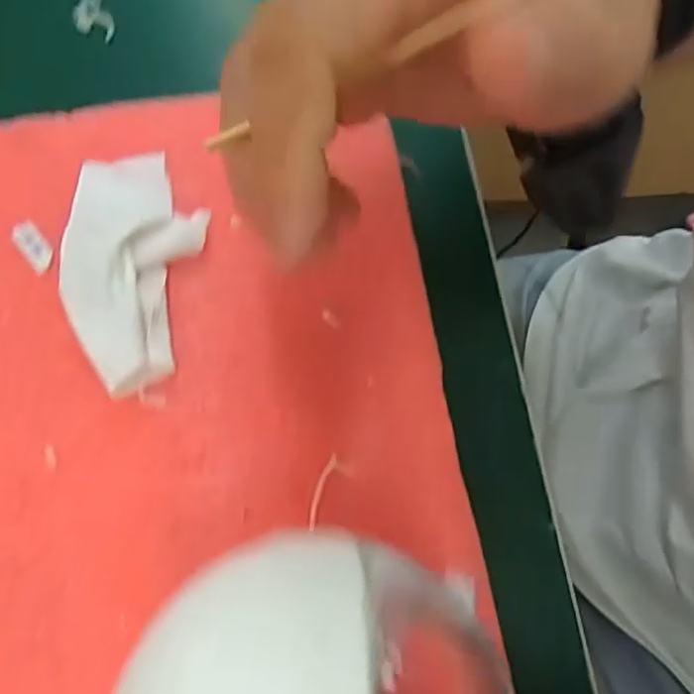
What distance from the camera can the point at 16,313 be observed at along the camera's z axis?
0.22 m

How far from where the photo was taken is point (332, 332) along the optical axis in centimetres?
22.2

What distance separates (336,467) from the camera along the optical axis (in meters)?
0.20

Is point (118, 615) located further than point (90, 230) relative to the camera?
No

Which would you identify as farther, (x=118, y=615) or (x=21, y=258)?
(x=21, y=258)

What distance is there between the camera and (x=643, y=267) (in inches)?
15.43

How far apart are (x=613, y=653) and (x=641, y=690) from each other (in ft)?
0.09

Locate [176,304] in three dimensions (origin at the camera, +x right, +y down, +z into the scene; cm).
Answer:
(-5.8, -1.4, 21.8)

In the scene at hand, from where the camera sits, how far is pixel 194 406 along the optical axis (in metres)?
0.21

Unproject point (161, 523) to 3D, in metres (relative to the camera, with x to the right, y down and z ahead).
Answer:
(-0.060, 0.057, 0.205)

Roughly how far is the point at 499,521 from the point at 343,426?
9.5 centimetres

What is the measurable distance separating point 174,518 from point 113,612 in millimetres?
32

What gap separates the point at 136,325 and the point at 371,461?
3.50 inches

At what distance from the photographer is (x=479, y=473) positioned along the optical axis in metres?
0.27

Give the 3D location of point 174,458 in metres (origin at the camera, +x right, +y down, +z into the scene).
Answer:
(-0.057, 0.037, 0.210)

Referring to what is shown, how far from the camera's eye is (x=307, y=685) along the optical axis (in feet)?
0.35

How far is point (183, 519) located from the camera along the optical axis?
206 mm

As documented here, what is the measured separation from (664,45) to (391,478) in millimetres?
162

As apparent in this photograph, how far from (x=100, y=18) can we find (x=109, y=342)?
17.0 centimetres

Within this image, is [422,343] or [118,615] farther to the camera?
[422,343]

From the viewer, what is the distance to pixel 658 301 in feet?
1.22
